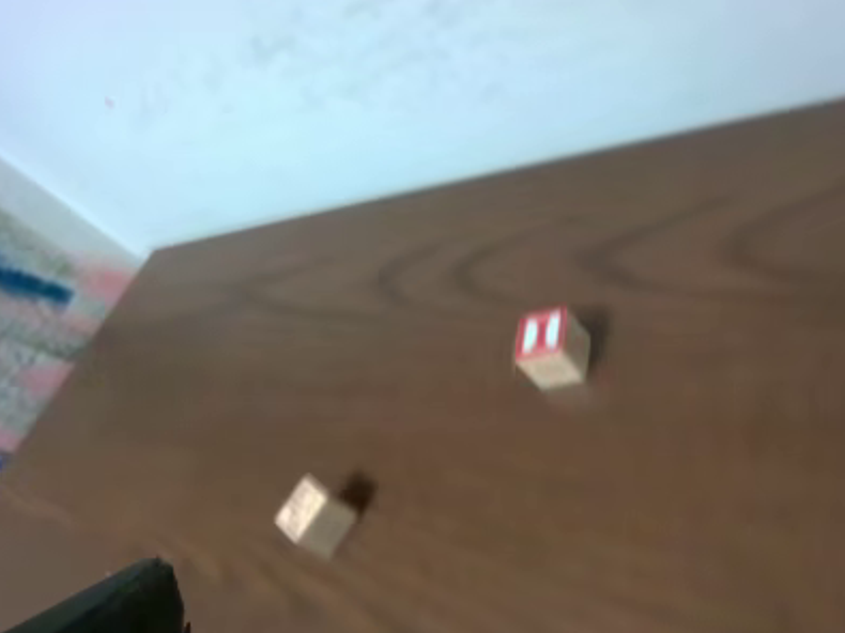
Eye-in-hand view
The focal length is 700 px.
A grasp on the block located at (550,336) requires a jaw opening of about 4.0 centimetres.
